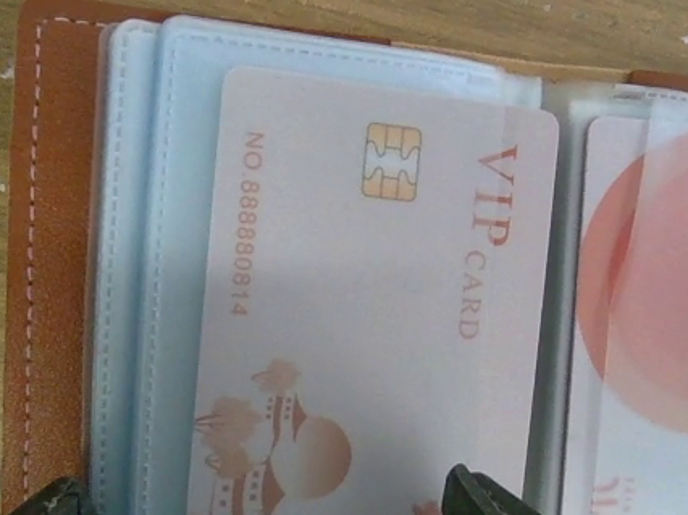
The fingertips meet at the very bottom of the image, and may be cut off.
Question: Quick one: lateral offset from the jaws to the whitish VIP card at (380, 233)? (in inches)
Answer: 0.6 to the right

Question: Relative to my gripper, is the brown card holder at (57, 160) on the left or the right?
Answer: left

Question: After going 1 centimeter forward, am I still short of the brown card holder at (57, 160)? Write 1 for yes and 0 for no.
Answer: 1

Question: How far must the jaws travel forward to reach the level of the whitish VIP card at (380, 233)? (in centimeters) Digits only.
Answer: 1.4

